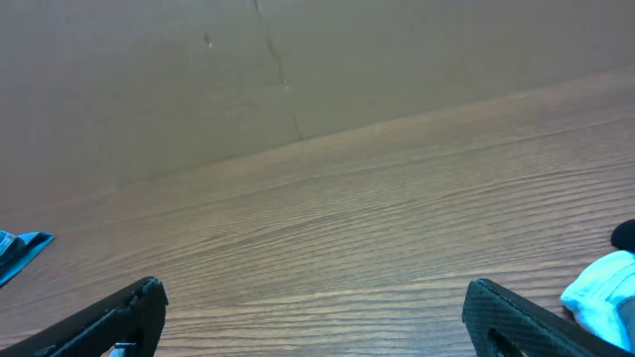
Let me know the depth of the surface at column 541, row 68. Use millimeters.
544 mm.
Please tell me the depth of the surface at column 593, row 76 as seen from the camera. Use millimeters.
530 mm.
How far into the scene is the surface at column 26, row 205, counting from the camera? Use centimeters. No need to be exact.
78 cm.
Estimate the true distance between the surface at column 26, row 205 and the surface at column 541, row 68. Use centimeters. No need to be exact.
115 cm.
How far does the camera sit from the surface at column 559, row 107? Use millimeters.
481 mm.
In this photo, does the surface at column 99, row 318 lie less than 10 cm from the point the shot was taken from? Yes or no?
Yes.
